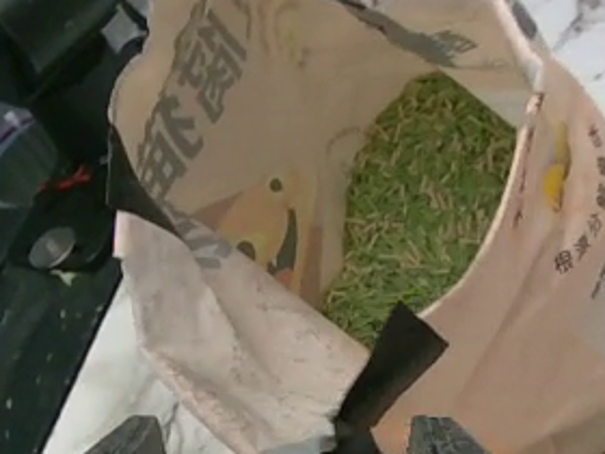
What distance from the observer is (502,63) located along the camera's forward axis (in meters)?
0.193

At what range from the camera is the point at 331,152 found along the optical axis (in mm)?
303

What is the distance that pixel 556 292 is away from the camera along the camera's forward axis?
19.5 cm

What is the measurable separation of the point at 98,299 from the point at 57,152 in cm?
14.3

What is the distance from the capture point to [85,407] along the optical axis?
0.415 metres

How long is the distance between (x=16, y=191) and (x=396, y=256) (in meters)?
0.323

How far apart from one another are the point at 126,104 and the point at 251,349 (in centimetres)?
6.2

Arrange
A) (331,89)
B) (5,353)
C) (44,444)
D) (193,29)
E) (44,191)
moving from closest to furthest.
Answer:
(193,29) < (331,89) < (44,444) < (5,353) < (44,191)

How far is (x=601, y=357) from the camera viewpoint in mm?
212

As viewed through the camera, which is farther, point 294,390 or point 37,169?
point 37,169

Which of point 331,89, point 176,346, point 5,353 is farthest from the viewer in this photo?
point 5,353

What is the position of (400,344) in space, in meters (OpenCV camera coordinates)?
(0.020, 0.024, 0.171)

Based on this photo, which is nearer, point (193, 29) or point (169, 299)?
point (169, 299)

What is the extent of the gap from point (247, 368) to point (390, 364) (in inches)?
1.20

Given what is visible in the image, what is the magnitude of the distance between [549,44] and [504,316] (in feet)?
1.027

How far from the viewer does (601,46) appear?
446 mm

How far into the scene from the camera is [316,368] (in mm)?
181

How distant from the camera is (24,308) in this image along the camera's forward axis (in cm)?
48.0

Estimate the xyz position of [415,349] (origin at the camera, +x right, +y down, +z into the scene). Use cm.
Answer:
(2.3, 2.5, 17.2)

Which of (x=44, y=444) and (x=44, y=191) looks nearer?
(x=44, y=444)

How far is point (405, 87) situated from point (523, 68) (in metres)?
0.116

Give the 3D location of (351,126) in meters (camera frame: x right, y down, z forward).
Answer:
(0.017, -0.034, 0.301)

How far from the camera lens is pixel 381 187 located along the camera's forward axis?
314 mm
